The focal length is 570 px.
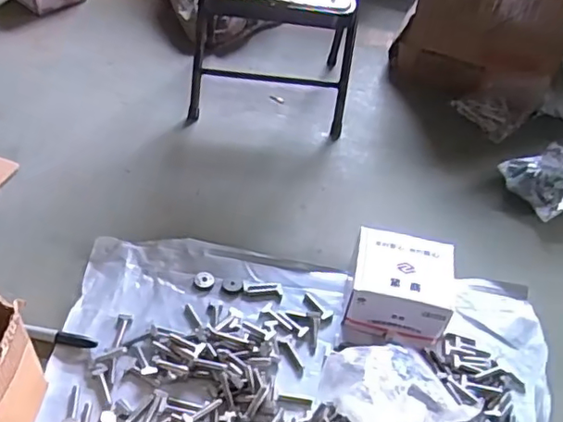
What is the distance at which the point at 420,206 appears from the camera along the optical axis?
3.576ft

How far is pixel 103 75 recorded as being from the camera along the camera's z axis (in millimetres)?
1288

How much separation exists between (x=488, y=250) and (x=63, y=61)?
101.6 centimetres

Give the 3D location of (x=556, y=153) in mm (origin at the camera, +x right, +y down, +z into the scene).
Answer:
(552, -116, 1150)

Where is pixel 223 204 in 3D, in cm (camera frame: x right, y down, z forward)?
(-10.4, -1.1, 101.4)

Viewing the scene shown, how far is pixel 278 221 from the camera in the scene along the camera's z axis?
101.0 centimetres

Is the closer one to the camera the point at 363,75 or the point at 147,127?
the point at 147,127

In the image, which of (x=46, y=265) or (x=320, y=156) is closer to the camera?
(x=46, y=265)

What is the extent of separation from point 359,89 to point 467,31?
268mm

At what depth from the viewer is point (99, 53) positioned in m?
1.35

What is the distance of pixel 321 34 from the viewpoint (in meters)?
1.50

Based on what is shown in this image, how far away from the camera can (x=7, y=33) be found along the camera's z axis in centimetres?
138.5

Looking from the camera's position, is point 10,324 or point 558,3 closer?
point 10,324

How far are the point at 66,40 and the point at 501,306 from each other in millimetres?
1148

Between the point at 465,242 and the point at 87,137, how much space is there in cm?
75.4

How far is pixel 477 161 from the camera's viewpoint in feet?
4.02

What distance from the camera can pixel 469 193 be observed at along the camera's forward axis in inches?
44.42

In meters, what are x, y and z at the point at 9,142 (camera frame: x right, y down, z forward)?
(-0.529, -0.132, 1.088)

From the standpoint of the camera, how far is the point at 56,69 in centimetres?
128.0

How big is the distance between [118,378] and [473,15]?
1.05 metres

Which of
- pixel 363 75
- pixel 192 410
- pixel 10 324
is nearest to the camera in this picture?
pixel 10 324

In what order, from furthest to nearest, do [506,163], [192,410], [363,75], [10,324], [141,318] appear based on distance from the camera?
[363,75] → [506,163] → [141,318] → [192,410] → [10,324]

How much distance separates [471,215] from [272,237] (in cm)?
39.2
